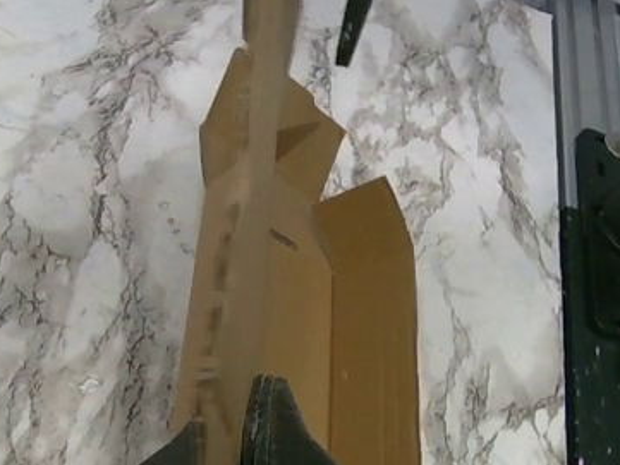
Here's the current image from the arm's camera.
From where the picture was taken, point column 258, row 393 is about 5.0 in away.
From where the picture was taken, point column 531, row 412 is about 15.9 in away.
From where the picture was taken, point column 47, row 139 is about 15.8 in away.
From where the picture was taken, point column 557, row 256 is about 19.3 in away.
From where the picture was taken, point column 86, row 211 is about 15.0 in away.
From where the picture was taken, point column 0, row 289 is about 13.3 in away.
